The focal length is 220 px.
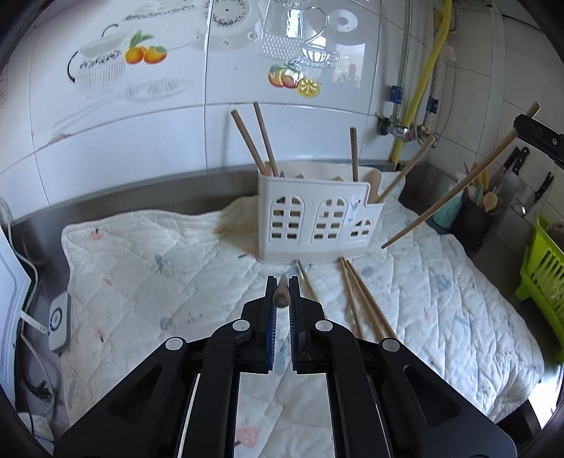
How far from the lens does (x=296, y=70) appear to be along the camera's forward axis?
29.3 centimetres

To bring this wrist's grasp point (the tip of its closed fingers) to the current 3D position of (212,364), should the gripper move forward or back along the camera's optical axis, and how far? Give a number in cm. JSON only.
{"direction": "back", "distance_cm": 7.3}

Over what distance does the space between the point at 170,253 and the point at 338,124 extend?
391mm

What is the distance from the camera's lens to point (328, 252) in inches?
13.29

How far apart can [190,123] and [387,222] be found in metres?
0.448

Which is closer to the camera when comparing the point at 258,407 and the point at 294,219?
the point at 258,407

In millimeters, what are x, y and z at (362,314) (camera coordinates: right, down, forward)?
(106, 118, 266)

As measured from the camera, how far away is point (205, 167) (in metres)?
0.334

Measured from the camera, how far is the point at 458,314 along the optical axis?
0.838 ft

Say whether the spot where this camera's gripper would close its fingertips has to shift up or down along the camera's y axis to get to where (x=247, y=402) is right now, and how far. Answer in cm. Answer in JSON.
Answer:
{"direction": "down", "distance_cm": 14.2}

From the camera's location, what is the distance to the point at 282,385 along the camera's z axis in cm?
18.5

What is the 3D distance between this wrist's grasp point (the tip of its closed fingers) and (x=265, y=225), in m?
0.172

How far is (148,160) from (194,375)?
0.328 m

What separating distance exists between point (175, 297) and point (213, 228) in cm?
13.7

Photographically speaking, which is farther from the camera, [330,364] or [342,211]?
[342,211]

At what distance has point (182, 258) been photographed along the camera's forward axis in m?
0.318

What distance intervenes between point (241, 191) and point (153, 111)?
20.0cm

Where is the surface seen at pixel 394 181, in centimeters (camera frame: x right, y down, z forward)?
(16.7, -7.0, 29.1)

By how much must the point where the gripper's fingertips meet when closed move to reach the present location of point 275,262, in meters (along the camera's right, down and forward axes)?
(-0.013, 0.019, 0.204)

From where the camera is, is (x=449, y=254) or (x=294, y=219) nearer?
(x=294, y=219)

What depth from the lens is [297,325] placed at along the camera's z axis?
8.1 centimetres

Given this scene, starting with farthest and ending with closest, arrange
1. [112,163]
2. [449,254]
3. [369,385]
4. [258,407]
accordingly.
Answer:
1. [449,254]
2. [112,163]
3. [258,407]
4. [369,385]

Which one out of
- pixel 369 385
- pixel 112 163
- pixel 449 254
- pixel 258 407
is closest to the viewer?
pixel 369 385

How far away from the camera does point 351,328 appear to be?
0.248 m

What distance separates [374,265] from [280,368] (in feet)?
0.761

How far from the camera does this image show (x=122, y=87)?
195 mm

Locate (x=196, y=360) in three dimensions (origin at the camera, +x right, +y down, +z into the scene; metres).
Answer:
(-0.032, 0.049, 0.064)
